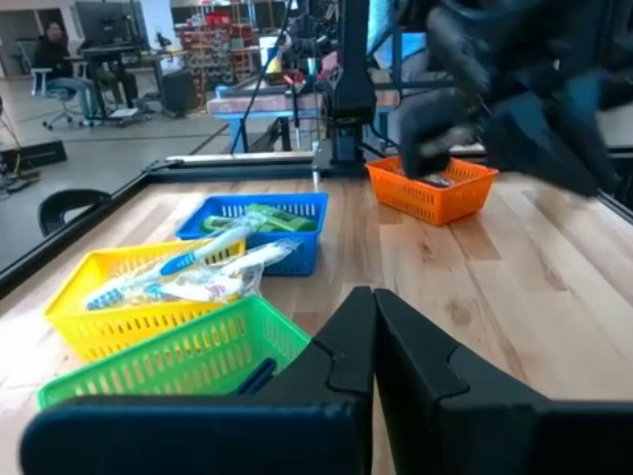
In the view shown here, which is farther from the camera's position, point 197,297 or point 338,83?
point 338,83

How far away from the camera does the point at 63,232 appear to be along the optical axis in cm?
57.5

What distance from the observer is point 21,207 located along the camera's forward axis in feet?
10.172

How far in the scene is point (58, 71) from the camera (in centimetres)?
463.0

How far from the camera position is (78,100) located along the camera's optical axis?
4.806 metres

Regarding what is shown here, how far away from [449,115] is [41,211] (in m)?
0.589

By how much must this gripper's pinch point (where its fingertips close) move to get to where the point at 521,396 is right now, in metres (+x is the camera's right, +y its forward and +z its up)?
(0.013, -0.054, -0.001)

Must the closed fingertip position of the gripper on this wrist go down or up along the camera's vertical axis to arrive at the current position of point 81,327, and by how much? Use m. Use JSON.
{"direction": "down", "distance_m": 0.050}

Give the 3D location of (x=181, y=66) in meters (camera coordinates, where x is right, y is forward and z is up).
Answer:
(-1.464, 4.696, 1.854)

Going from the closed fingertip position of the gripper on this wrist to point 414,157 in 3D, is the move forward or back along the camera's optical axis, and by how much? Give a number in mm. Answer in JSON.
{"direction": "forward", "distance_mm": 189}

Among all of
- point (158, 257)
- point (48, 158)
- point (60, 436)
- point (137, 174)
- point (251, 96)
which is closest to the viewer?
point (60, 436)

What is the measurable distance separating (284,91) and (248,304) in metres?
1.517

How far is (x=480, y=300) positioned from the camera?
398 mm

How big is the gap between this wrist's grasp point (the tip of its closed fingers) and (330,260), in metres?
0.379

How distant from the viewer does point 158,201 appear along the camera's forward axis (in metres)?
0.710

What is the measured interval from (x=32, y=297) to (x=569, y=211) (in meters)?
0.660

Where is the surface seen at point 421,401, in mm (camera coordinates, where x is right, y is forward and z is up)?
(16, 64, -25)

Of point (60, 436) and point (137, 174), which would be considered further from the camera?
point (137, 174)

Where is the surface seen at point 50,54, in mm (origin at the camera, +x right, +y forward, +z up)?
(-2750, 4512, 1892)

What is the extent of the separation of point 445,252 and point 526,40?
25.7 cm

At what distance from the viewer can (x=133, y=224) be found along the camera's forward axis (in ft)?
2.061

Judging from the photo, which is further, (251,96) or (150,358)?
(251,96)

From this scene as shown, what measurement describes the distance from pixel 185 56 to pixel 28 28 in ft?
5.069

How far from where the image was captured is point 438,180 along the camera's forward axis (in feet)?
1.865

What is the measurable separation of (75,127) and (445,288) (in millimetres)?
5771

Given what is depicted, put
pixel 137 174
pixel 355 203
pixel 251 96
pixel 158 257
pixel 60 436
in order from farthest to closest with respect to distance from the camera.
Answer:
pixel 251 96 > pixel 137 174 > pixel 355 203 > pixel 158 257 > pixel 60 436

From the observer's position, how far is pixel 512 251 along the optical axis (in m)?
0.477
